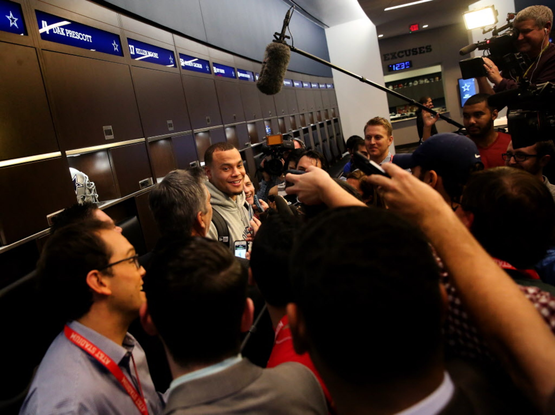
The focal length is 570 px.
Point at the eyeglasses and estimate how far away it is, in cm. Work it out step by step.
Position in the image: (123, 260)
Edge pixels: (98, 269), (138, 259)
Span in the image = √((138 - 98)² + (269 - 259)²) = 41 px
Physical span ≈ 12.1 cm
Depth = focal length · physical span / span in the image = 570 · 12.1 / 41 = 168.2 cm
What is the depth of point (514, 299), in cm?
102.1
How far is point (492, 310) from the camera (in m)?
1.022
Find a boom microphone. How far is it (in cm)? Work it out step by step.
Position in the image: (273, 68)
Edge pixels: (266, 94), (281, 43)
Span in the image = √((281 - 266)² + (94 - 43)²) = 53 px
Physical span ≈ 23.1 cm
Depth = focal length · physical span / span in the image = 570 · 23.1 / 53 = 248.4 cm
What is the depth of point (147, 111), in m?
3.619
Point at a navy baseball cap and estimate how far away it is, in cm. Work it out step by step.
Position in the image: (444, 156)
Edge pixels: (393, 156), (481, 159)
Span in the image = √((481 - 393)² + (159 - 156)²) = 88 px
Physical span ≈ 24.4 cm
Depth = focal length · physical span / span in the image = 570 · 24.4 / 88 = 158.0 cm
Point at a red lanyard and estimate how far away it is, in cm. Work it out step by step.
Position in the image: (510, 267)
Edge pixels: (491, 258), (539, 278)
Span in the image = √((539 - 491)² + (278 - 258)²) = 52 px
Physical span ≈ 12.2 cm
Depth = focal length · physical span / span in the image = 570 · 12.2 / 52 = 133.7 cm
